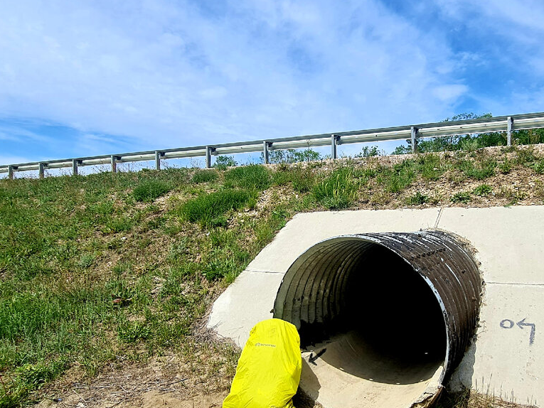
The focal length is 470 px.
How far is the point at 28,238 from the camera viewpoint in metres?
11.6

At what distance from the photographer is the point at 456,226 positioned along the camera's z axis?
26.0ft

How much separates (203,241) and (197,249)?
0.28 m

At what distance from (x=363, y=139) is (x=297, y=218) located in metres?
3.91

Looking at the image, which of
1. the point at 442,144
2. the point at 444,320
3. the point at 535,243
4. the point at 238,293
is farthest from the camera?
the point at 442,144

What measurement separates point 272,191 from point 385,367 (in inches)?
243

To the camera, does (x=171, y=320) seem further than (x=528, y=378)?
Yes

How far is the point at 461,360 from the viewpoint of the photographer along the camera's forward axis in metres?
5.49

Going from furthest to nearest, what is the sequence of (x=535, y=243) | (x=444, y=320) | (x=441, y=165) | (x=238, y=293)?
(x=441, y=165) → (x=238, y=293) → (x=535, y=243) → (x=444, y=320)

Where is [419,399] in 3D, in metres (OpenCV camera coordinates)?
(1.56, 2.05, 4.85)

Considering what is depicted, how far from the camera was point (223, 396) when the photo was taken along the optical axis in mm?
5830

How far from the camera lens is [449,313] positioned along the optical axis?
15.9 ft

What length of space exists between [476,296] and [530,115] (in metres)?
6.66

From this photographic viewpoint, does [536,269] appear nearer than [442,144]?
Yes

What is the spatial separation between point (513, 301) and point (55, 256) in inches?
356

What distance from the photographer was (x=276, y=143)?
14439 millimetres

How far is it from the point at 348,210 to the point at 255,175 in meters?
3.76

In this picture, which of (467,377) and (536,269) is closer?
(467,377)

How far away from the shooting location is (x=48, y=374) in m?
6.47

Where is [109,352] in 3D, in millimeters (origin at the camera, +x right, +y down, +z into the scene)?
(-2269, 2095, 7106)

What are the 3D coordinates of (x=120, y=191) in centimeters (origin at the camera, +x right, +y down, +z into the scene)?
(-427, -37, 1423)

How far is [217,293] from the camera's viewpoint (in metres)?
8.60

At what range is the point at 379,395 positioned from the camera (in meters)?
5.68
